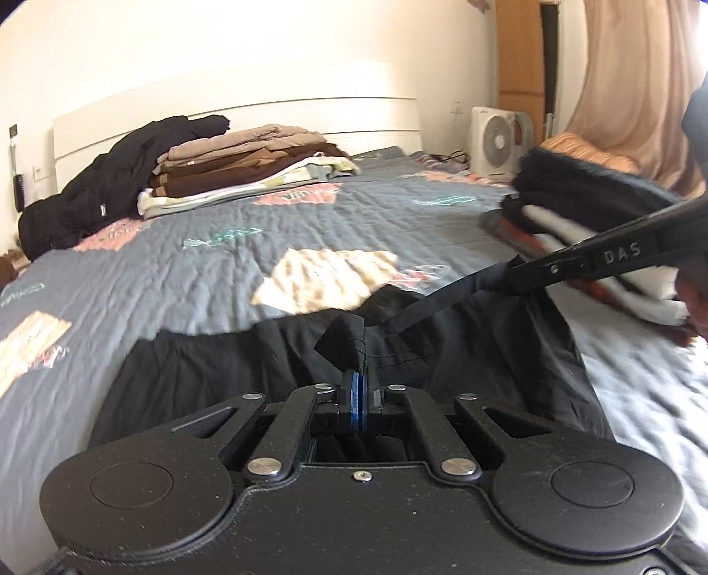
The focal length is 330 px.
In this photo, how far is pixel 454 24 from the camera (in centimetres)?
127.6

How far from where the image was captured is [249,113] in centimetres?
113.8

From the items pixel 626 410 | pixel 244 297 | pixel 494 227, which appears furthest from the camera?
pixel 494 227

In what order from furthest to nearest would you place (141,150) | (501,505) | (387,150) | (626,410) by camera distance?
1. (387,150)
2. (141,150)
3. (626,410)
4. (501,505)

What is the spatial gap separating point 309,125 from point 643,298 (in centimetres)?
130.7

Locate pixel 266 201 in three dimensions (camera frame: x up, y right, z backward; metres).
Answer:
(0.245, -0.260, -0.853)

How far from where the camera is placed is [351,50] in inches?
47.04

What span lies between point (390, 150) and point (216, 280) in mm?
1143

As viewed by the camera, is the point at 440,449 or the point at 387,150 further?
the point at 387,150

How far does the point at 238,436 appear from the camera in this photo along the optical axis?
0.235 ft

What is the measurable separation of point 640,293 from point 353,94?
4.394 feet

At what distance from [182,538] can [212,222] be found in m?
0.80

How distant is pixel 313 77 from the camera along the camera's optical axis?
1171 millimetres

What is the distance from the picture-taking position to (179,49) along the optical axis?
928mm

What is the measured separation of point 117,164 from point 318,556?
1.06 meters

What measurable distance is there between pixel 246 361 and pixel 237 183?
767 mm

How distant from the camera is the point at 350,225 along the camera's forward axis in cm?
65.3

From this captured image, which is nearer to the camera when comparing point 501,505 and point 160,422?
point 501,505

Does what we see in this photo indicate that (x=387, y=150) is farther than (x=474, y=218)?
Yes

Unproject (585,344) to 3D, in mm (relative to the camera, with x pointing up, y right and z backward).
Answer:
(-59, 247, -301)

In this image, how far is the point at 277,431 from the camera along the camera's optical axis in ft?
0.24

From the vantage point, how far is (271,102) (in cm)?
115.4

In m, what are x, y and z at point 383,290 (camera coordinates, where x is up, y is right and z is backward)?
(0.001, 0.025, -0.376)
